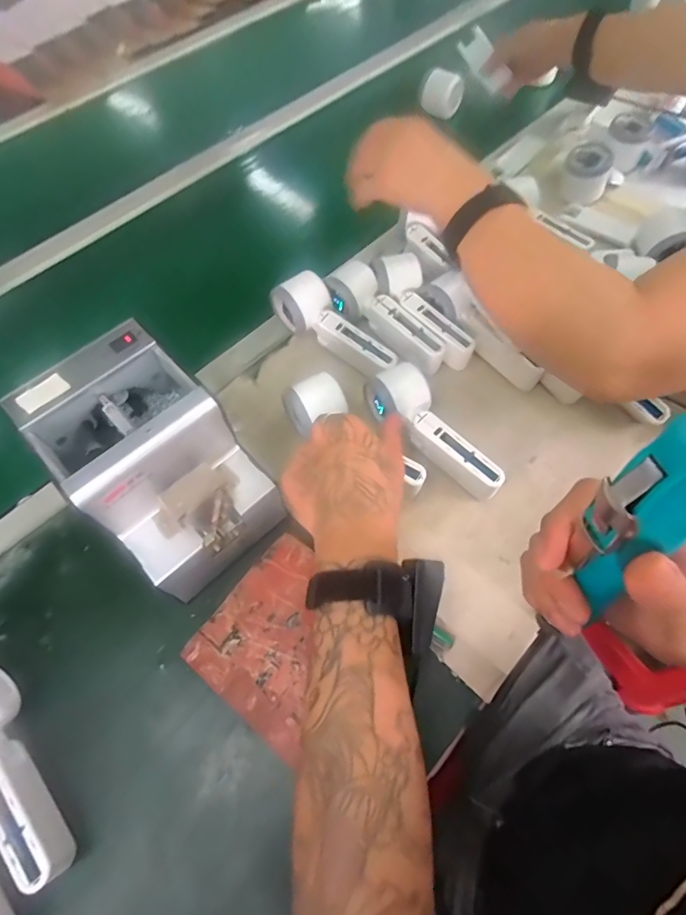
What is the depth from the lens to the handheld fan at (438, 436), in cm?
48.3
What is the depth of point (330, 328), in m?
0.513
